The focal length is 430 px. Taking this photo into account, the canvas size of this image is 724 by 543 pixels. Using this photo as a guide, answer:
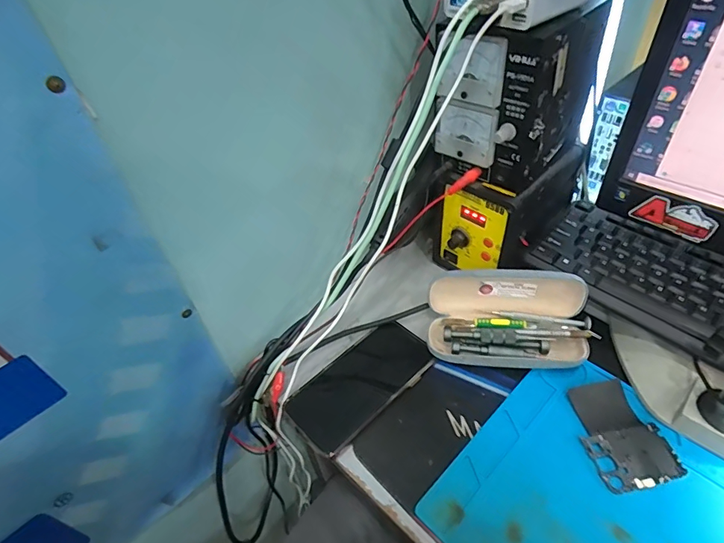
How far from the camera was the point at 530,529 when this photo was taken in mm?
352

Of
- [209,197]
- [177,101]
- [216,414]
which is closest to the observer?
[177,101]

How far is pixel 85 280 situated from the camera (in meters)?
0.307

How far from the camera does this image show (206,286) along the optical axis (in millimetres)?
400

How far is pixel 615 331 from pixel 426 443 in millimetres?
241

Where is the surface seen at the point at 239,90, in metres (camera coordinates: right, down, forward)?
(-0.096, -0.142, 0.340)

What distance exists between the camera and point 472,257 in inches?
20.32

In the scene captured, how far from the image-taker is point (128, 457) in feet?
1.357

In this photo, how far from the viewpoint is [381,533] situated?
1.847 ft

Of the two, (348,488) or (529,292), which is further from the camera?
(348,488)

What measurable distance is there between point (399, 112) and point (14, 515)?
0.485m

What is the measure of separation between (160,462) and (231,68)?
0.386m

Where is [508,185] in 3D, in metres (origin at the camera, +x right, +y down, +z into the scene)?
(0.145, -0.085, 0.430)

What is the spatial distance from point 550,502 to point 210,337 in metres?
0.335

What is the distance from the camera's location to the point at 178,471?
1.556 feet

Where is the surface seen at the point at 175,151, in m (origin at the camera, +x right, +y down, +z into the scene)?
(-0.133, -0.086, 0.310)

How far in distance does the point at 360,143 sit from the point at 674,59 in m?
0.286

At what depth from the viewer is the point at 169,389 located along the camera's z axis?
0.412m

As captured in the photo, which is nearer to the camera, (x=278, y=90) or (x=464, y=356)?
(x=278, y=90)

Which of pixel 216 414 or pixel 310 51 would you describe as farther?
pixel 216 414

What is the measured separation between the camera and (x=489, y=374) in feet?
1.449

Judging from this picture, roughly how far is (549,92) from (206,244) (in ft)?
1.079

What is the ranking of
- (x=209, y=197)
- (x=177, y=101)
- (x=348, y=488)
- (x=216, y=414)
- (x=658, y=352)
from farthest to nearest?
(x=348, y=488) → (x=216, y=414) → (x=658, y=352) → (x=209, y=197) → (x=177, y=101)
